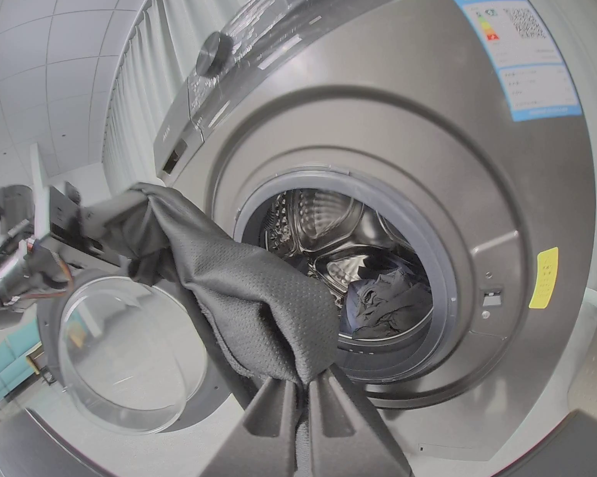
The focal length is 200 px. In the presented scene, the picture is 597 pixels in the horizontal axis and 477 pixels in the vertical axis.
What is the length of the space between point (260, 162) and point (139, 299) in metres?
0.299

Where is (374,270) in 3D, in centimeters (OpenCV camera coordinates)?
(20.4, 8.4, 51.4)

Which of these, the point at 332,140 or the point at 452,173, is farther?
the point at 332,140

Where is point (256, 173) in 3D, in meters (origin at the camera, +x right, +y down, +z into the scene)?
(-0.052, -0.081, 0.240)

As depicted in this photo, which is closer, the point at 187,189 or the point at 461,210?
the point at 461,210

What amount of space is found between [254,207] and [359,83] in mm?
179

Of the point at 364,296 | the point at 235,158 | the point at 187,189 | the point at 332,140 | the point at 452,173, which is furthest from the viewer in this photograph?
the point at 364,296

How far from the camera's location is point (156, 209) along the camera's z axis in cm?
13.1

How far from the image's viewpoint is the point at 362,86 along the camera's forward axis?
13.2cm

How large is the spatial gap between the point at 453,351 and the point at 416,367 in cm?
5.6

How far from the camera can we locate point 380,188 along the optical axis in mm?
162

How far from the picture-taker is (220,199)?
0.298m

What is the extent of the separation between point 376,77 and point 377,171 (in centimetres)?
7.6

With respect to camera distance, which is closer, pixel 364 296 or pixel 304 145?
pixel 304 145

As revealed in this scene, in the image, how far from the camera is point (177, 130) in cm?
27.4

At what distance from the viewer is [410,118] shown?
12.6 cm

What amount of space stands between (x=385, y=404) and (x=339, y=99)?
1.349 ft

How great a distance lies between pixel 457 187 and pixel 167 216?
21.5 centimetres

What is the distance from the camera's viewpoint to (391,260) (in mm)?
474

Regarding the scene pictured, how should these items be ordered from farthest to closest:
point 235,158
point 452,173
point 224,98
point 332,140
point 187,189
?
1. point 187,189
2. point 235,158
3. point 224,98
4. point 332,140
5. point 452,173

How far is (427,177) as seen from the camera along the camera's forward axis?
13.8 cm

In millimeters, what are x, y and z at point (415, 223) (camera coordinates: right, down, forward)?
(97, -13, 153)

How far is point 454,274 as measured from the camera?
0.146 m
